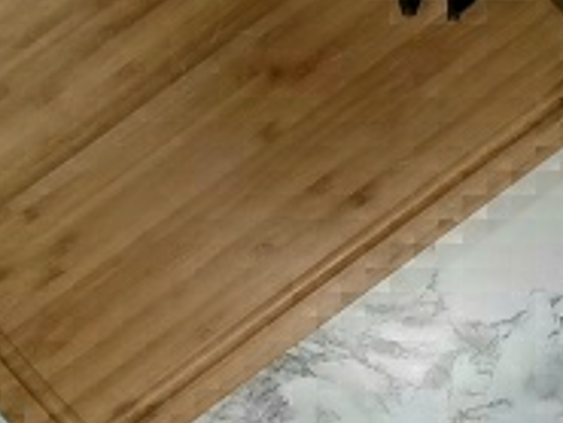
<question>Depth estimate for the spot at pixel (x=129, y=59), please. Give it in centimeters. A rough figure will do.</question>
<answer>45</answer>
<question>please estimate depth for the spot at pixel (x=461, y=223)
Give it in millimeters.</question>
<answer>452</answer>
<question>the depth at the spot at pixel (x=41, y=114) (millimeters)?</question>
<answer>453</answer>
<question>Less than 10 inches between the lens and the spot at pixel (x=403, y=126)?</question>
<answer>No</answer>
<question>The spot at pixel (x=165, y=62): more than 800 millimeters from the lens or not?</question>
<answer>No</answer>
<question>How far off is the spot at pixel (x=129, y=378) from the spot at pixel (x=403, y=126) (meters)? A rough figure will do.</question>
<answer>0.17</answer>
